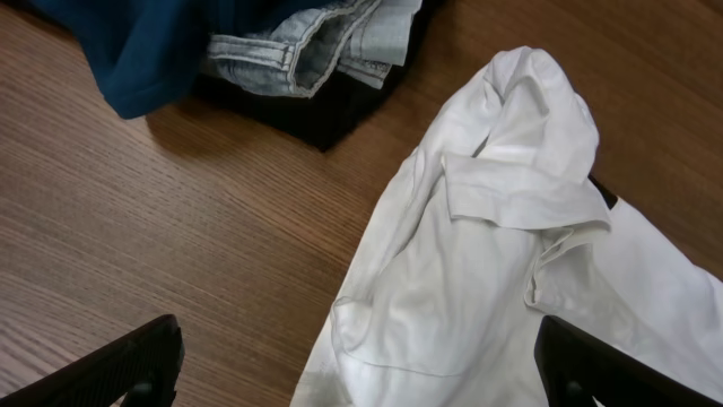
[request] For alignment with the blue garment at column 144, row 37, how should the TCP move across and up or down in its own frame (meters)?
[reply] 0.10 meters left, 0.07 meters up
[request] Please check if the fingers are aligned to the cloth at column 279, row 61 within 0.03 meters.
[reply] no
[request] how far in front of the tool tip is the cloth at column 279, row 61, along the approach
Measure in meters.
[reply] 0.12 meters
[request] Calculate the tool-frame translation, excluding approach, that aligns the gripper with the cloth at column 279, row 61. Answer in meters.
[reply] 0.04 meters left, 0.06 meters up
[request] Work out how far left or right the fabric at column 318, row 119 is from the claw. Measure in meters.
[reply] 0.03 meters left
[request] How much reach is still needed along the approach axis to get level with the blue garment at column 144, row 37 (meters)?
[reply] 0.11 meters
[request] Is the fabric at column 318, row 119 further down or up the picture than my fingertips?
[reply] up
